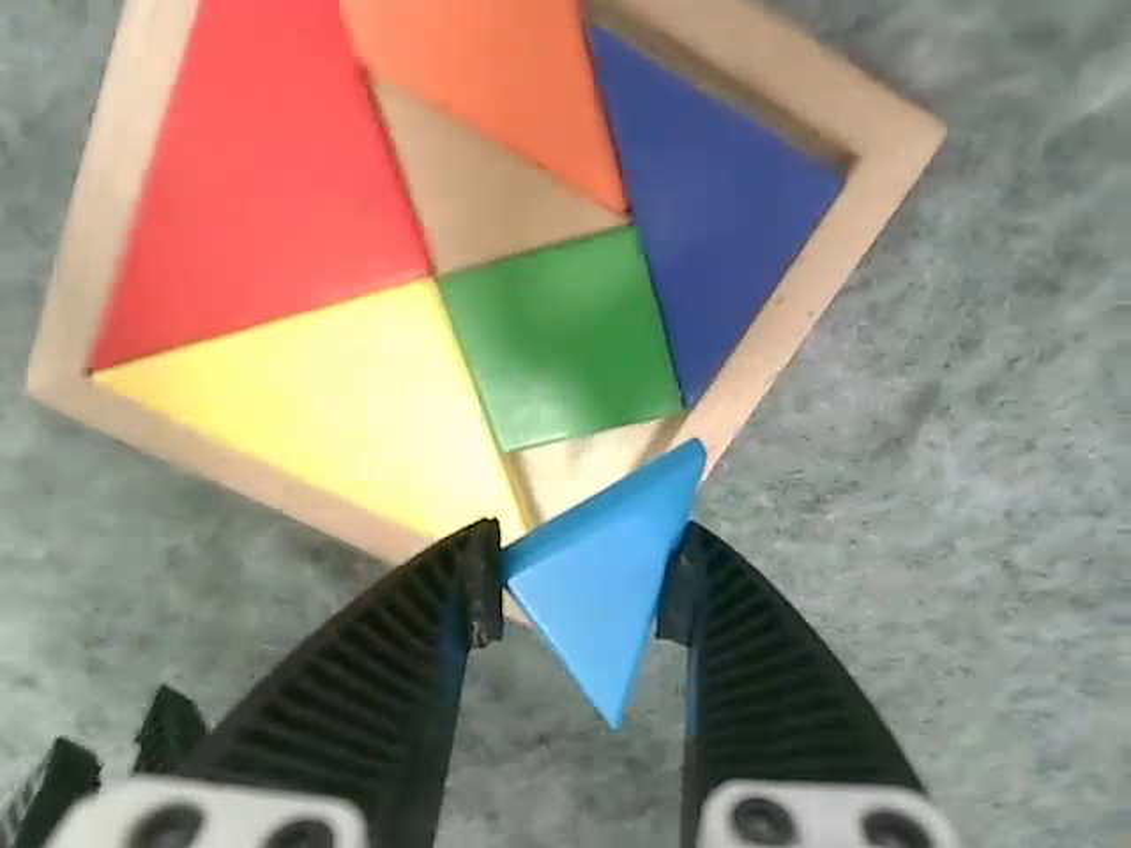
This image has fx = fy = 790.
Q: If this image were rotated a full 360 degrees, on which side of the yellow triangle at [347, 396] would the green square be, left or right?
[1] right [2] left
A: [1] right
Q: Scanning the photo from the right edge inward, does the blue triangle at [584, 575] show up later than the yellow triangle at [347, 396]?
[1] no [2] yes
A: [1] no
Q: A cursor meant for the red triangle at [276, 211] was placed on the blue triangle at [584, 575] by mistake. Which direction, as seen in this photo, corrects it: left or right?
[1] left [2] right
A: [1] left
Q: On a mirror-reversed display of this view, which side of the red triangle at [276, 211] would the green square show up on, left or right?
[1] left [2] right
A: [1] left
